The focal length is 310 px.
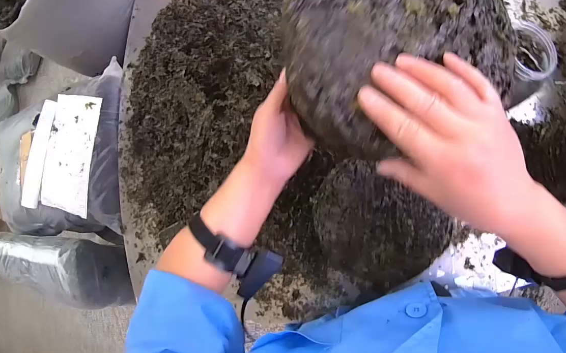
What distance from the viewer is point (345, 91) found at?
8.57 inches

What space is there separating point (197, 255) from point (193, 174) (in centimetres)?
39.1

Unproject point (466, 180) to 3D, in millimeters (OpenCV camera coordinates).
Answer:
(119, 5, 180)

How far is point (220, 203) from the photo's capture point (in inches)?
13.44

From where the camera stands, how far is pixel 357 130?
220 mm

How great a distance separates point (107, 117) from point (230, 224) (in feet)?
2.11

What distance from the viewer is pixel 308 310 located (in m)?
0.65

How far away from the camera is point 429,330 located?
229 millimetres

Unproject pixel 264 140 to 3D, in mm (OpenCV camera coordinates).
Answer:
(-20, -39, 339)

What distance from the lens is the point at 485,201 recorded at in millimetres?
181

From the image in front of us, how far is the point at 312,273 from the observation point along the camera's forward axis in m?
0.65

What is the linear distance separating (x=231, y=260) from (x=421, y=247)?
272 millimetres

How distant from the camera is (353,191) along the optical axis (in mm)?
455

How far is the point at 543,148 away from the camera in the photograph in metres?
0.46

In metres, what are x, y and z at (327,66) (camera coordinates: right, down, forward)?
(0.031, -0.079, 0.214)

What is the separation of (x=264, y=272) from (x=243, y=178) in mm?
110

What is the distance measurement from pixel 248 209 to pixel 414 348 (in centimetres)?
21.6
